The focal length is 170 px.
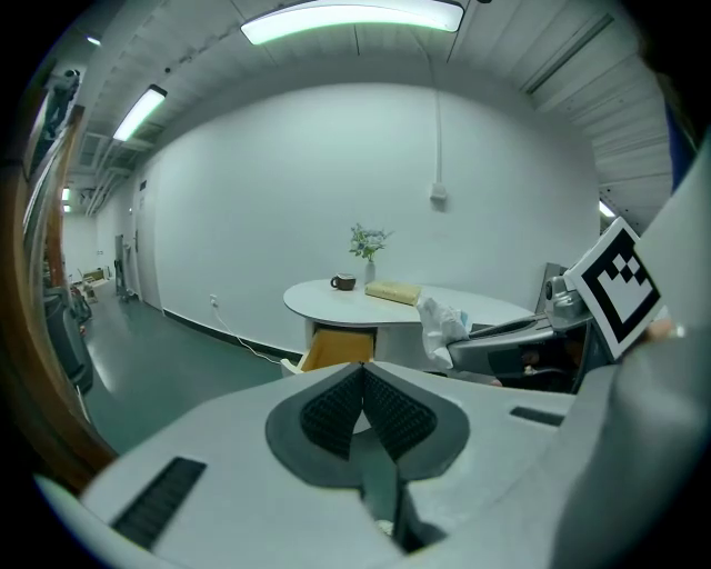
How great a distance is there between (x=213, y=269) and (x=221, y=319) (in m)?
0.47

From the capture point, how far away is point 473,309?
64.5 centimetres

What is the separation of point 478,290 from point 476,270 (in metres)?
0.14

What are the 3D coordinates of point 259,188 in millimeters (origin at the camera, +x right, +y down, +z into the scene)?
(-707, -675, 999)

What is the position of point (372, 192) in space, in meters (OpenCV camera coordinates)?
(0.085, -0.552, 0.948)

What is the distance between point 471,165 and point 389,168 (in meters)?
0.56

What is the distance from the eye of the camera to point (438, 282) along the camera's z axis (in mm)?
1021

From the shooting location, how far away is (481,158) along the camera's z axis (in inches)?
32.02

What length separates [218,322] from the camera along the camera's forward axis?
1.30 meters

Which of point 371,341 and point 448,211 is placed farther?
point 448,211

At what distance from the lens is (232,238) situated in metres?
1.10

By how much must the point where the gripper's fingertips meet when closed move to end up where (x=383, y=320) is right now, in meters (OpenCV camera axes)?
(0.068, 0.061, 0.390)

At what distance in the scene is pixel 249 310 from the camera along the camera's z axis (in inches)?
47.98

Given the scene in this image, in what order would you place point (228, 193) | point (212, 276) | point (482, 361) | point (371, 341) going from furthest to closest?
point (212, 276)
point (228, 193)
point (371, 341)
point (482, 361)

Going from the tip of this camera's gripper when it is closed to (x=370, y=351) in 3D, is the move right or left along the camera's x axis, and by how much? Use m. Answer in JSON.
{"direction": "right", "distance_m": 0.036}

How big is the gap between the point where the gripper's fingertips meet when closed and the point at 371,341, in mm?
534

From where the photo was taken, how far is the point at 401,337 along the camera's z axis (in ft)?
3.53

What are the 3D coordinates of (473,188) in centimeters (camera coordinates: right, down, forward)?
(74.0, -61.1, 87.0)

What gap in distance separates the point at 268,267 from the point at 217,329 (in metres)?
0.95

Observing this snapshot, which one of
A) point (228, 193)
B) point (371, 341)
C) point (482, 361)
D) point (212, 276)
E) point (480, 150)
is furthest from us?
point (212, 276)

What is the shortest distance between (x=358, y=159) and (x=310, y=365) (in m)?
1.13

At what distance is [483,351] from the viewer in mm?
113

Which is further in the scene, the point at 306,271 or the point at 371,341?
the point at 306,271

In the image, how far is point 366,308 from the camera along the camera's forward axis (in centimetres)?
57.9

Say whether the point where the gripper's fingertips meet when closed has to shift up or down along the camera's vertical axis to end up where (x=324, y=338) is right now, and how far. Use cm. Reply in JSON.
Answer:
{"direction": "down", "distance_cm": 16.7}

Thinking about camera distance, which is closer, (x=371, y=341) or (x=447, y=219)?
(x=371, y=341)

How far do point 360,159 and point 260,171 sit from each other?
71.8cm
